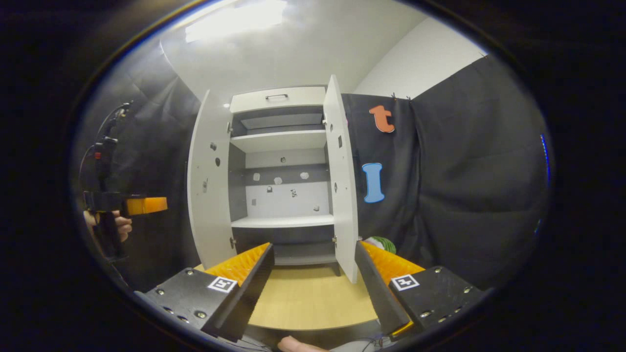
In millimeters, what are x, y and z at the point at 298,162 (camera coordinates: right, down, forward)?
(-91, -116, 921)

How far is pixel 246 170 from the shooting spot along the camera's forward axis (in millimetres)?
887

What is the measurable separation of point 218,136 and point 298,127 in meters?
0.513

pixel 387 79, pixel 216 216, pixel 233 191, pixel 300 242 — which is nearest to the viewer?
pixel 216 216

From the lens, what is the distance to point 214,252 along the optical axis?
0.382 m

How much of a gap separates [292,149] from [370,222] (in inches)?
29.75

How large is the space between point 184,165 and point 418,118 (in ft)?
5.687

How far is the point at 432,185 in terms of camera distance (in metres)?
0.890

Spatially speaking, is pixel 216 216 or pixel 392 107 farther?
pixel 392 107

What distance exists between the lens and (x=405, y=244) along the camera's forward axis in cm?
102.1

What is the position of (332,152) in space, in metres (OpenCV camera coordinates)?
(0.071, -0.119, 0.596)

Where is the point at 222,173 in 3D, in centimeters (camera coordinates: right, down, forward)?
(-36.6, -2.9, 55.1)

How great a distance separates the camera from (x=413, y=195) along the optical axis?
991 mm

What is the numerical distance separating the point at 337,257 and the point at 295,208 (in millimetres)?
418

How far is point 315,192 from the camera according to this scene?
91.7 cm

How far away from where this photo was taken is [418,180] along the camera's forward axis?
98.4cm

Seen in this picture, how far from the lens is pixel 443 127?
76.6 centimetres

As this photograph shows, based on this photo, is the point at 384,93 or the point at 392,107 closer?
the point at 392,107

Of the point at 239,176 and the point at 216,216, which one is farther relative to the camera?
the point at 239,176

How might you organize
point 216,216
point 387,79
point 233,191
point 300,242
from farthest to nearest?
point 387,79 → point 300,242 → point 233,191 → point 216,216

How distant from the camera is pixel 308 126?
2.983ft

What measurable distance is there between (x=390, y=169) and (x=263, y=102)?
93.2 centimetres

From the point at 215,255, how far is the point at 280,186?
0.589m
